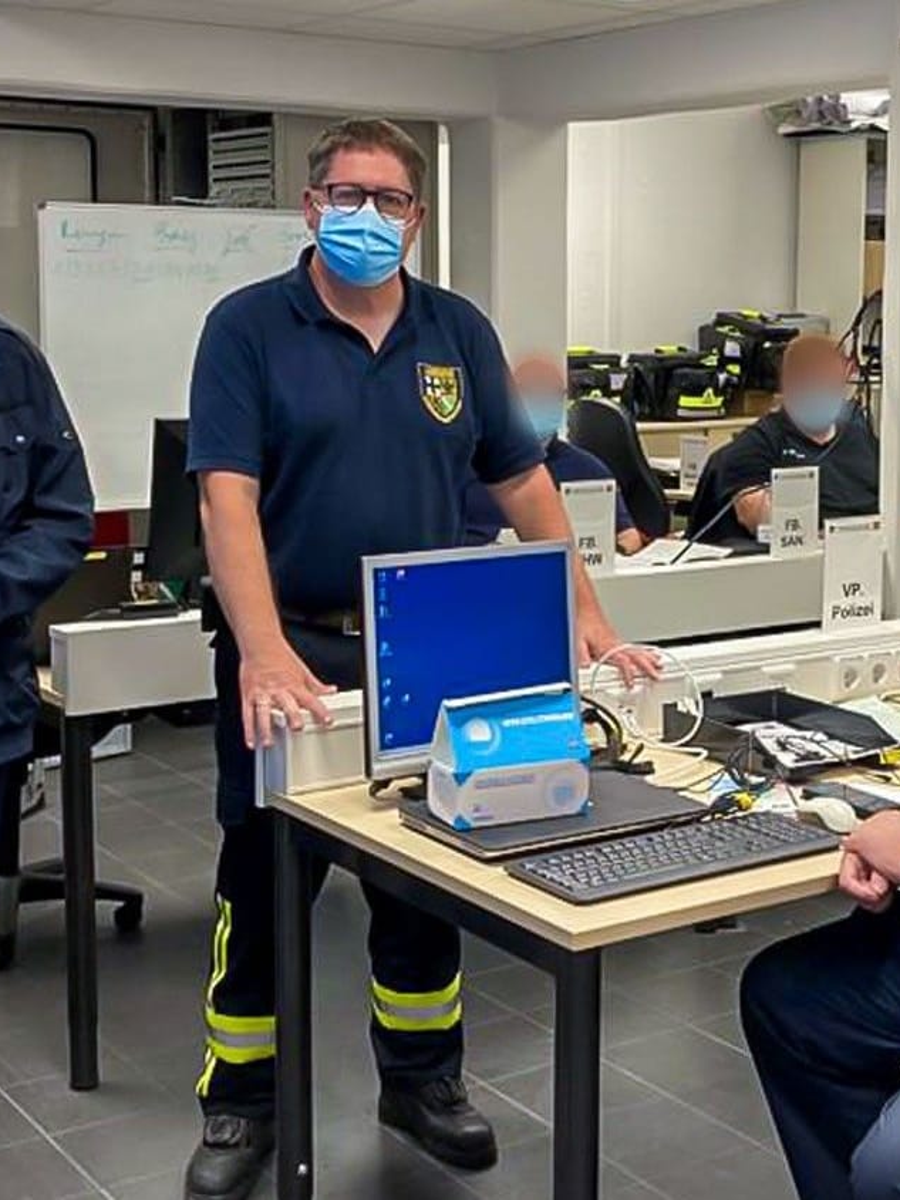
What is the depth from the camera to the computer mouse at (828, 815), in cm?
259.6
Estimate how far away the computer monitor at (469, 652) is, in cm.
261.5
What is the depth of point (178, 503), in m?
4.008
